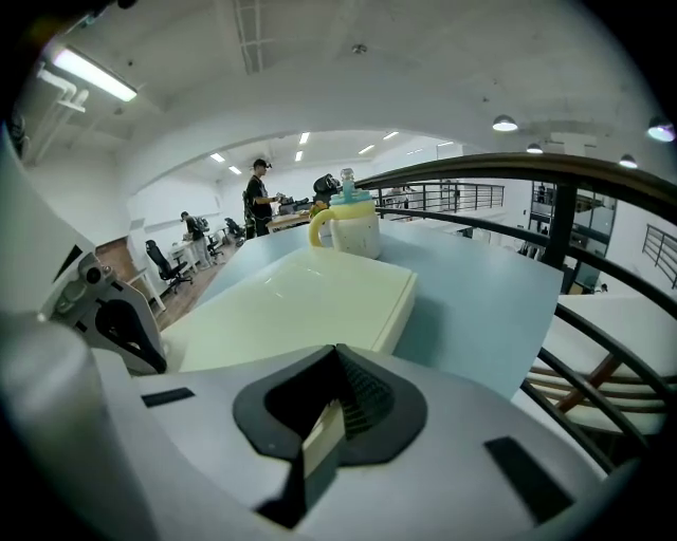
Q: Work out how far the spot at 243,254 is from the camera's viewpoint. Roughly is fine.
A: About 68 cm.
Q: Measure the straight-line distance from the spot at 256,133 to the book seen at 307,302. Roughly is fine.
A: Roughly 307 cm in a straight line.
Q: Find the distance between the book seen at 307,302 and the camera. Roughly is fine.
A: I'd estimate 17 cm.
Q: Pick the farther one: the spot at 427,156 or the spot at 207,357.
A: Farther: the spot at 427,156
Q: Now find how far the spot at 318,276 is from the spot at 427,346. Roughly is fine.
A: That's roughly 16 cm.
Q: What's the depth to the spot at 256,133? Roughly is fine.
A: That's 192 cm.
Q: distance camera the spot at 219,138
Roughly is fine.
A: The camera is 176 cm from the spot at 219,138.
